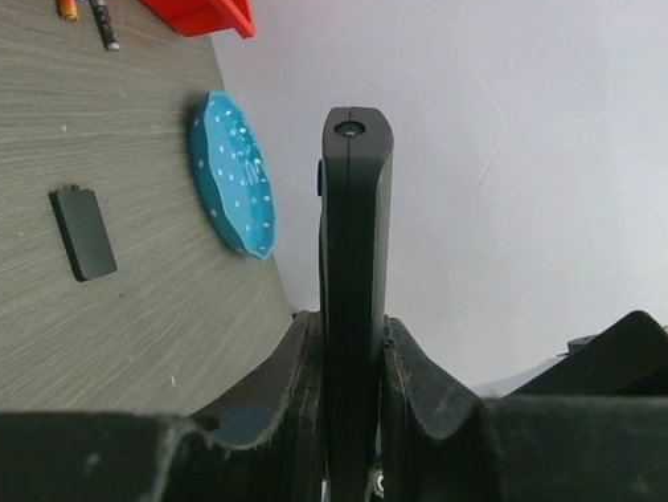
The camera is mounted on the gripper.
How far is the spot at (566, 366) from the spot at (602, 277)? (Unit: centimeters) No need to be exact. Straight line: 65 centimeters.
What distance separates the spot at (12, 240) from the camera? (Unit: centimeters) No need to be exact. Approximately 28 centimeters.
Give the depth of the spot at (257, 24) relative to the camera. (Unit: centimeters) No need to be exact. Close to 71 centimeters.
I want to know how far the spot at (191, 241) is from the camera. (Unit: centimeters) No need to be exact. It's roughly 49 centimeters from the lens.
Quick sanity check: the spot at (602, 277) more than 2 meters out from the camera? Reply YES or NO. NO
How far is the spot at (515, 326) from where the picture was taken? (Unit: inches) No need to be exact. It's roughly 31 inches from the lens.
